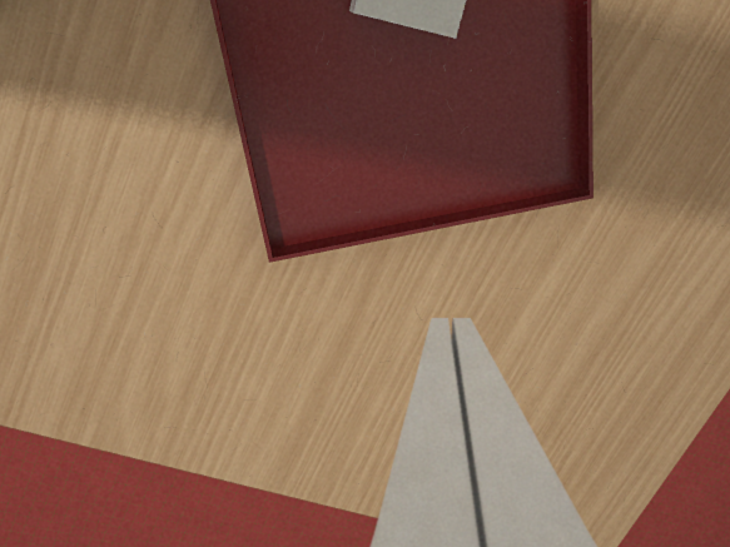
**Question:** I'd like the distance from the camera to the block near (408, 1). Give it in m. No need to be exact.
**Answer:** Around 0.36 metres.

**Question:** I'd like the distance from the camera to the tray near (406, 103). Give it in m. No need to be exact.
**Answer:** Around 0.39 metres.

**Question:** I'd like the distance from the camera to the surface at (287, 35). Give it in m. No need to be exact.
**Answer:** Around 0.37 metres.

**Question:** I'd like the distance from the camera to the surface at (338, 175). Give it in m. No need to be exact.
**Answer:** Around 0.40 metres.

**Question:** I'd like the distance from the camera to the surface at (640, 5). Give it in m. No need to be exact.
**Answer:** Around 0.39 metres.

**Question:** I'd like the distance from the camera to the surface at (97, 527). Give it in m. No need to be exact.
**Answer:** Around 1.43 metres.

